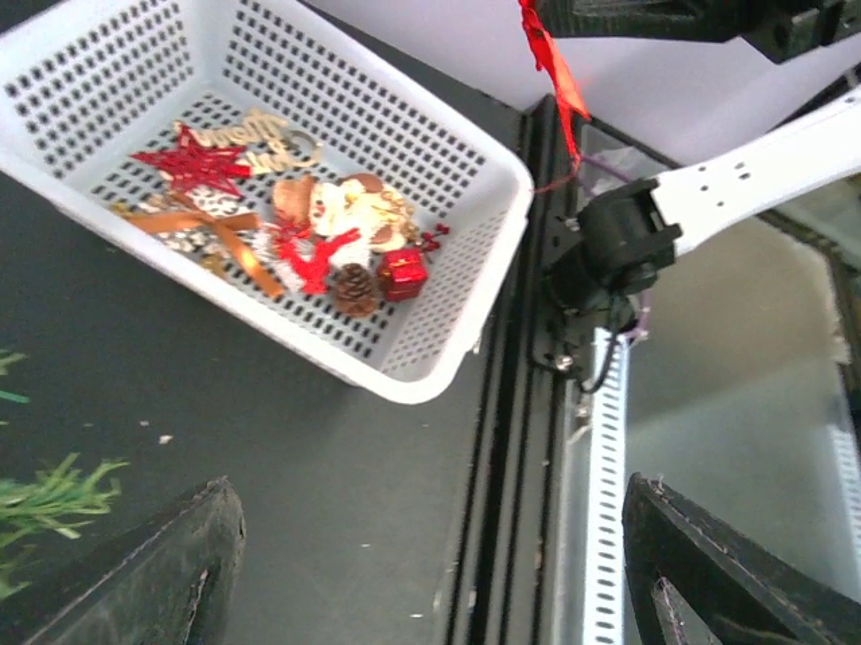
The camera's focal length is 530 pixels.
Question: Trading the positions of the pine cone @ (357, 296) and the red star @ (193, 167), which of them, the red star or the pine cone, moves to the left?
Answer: the pine cone

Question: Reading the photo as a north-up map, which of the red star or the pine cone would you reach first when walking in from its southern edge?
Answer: the pine cone

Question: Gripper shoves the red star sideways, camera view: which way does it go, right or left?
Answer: left

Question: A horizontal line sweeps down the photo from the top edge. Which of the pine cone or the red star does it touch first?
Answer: the red star

